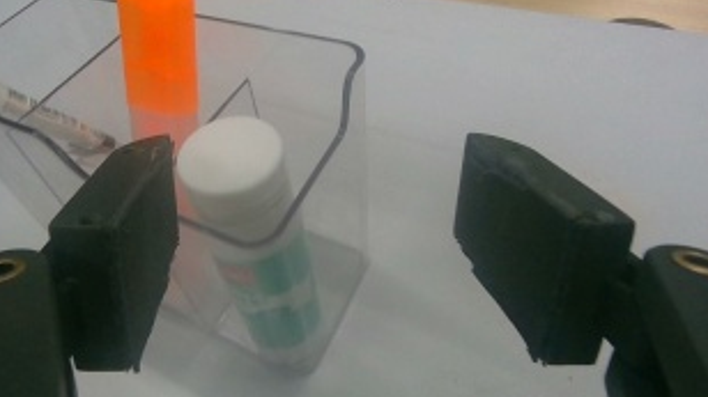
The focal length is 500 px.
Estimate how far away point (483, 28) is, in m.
0.300
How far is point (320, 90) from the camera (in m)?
0.150
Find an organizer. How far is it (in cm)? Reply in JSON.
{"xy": [276, 76], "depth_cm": 15.7}
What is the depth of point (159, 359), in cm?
19.0
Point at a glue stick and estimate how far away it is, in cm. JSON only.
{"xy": [233, 180], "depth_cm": 11.6}
